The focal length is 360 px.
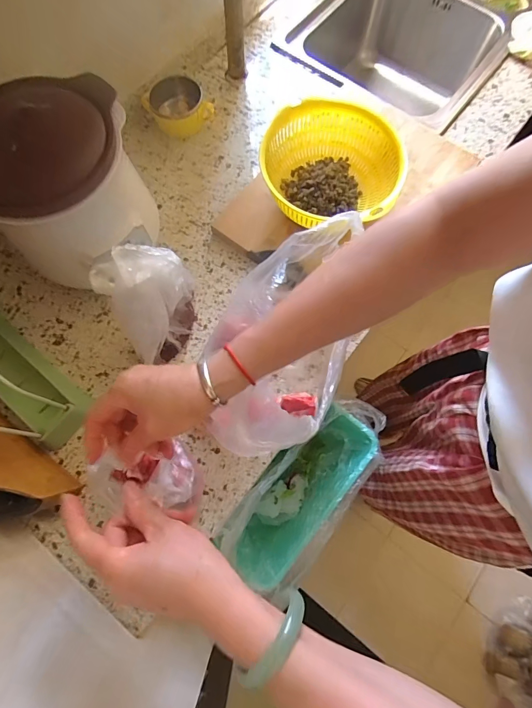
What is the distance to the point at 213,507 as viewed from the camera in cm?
49.6

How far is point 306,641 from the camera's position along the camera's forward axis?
24.8 cm

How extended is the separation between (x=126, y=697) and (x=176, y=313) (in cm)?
44.0

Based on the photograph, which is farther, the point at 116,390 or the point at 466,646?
the point at 466,646

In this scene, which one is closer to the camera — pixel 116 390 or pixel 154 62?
pixel 116 390

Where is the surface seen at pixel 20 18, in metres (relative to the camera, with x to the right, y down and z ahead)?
(-0.327, -0.448, 0.475)

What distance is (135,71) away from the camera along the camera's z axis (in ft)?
2.08

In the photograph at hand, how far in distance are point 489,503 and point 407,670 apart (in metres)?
1.06

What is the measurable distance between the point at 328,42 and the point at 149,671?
4.079 feet

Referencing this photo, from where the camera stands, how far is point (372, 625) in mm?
1147

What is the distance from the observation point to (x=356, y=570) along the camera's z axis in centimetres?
124.2

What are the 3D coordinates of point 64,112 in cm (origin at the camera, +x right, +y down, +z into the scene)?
(-23.4, -28.1, 41.6)

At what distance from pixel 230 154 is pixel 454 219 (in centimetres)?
53.2

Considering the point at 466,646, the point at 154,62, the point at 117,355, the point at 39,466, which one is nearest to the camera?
the point at 39,466

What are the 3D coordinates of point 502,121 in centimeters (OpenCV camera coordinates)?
(45.1, -44.3, 68.0)

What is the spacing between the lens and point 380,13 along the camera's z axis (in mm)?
843

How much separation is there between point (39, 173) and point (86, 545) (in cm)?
40.2

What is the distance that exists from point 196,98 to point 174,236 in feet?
0.89

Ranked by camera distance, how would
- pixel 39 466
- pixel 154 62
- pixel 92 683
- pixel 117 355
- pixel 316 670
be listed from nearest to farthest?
pixel 316 670 → pixel 92 683 → pixel 39 466 → pixel 117 355 → pixel 154 62

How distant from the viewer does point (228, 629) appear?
24.6 cm

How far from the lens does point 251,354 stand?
0.936ft

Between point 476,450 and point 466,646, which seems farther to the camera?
point 466,646

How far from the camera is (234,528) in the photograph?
475 mm
